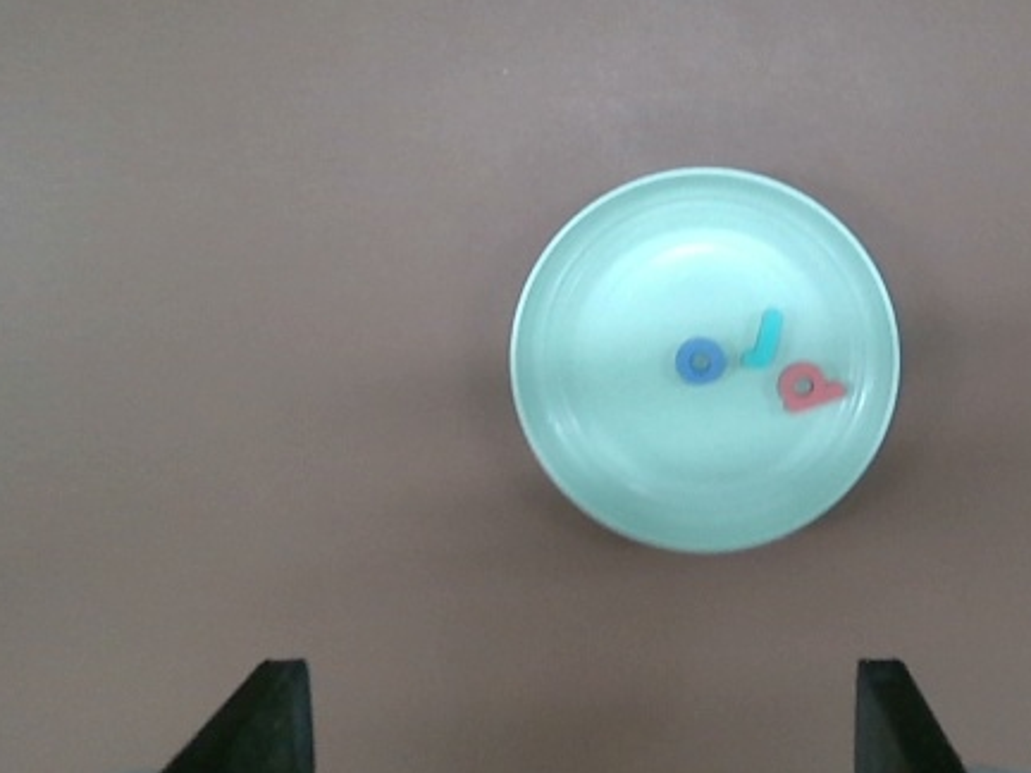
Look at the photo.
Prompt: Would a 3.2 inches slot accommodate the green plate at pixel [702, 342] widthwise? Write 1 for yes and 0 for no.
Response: 0

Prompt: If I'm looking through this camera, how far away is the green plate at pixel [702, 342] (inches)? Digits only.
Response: 19.1

